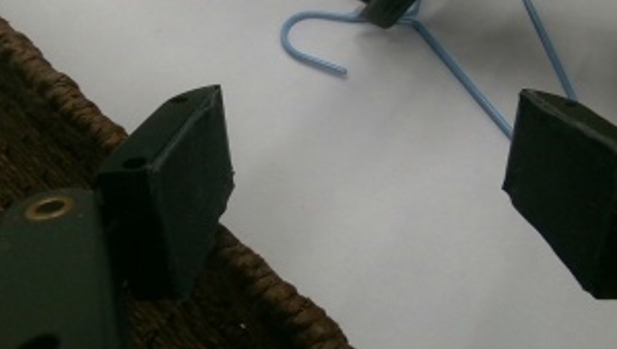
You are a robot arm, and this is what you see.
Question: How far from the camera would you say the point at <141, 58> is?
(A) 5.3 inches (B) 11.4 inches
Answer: B

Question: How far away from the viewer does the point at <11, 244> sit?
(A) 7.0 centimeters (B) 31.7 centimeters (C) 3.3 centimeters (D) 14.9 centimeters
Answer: A

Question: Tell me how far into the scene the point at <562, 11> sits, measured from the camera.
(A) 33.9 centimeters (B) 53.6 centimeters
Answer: A

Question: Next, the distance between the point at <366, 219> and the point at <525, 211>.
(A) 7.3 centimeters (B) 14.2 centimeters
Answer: B

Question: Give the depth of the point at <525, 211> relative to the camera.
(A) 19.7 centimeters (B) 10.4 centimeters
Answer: B

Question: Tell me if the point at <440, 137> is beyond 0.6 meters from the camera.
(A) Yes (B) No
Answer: B

